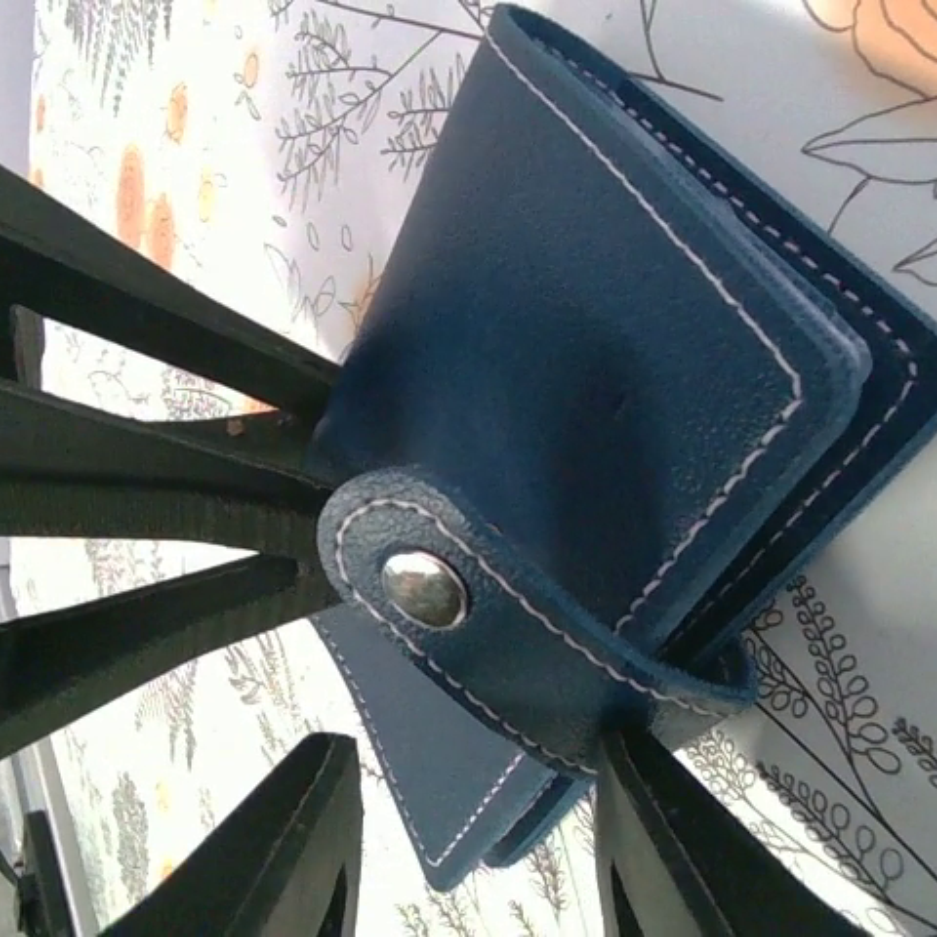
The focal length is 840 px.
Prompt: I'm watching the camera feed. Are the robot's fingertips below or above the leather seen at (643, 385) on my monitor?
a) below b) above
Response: a

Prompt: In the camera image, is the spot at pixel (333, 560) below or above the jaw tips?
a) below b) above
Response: b

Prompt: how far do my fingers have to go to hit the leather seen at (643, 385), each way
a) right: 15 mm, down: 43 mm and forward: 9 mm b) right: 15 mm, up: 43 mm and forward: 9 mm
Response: b

